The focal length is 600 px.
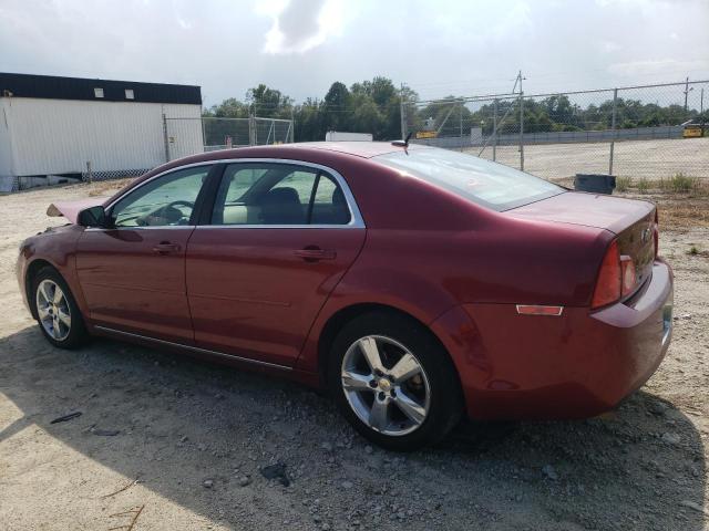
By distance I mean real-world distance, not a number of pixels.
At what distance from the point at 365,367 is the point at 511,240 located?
1.04 meters

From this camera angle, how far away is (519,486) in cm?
280

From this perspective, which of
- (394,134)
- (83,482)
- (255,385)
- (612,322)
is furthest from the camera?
(394,134)

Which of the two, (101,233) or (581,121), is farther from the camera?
(581,121)

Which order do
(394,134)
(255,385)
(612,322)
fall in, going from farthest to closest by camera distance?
(394,134) > (255,385) > (612,322)

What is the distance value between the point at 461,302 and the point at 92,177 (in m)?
26.1

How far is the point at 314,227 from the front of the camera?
10.6ft

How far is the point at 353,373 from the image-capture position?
3.13 meters

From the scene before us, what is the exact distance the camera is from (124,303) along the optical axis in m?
4.21

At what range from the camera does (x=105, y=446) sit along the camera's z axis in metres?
3.34

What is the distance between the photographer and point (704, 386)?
3.61 meters

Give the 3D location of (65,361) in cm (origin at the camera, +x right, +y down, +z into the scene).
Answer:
(-225, 75, 465)

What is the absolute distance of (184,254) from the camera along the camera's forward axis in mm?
3732

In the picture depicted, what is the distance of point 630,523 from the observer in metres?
2.48

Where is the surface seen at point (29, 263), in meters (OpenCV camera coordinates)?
(-2.70, -0.01, 4.94)

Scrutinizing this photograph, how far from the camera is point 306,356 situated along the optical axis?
330 cm

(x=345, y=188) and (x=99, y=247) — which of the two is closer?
(x=345, y=188)

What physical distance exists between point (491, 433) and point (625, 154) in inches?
589

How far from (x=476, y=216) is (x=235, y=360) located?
1.77m

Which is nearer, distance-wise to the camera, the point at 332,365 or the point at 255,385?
the point at 332,365

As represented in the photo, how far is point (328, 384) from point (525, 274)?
1.29m

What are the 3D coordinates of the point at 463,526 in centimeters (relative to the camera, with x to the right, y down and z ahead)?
(47, 111, 254)

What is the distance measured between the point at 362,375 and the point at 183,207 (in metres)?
1.71
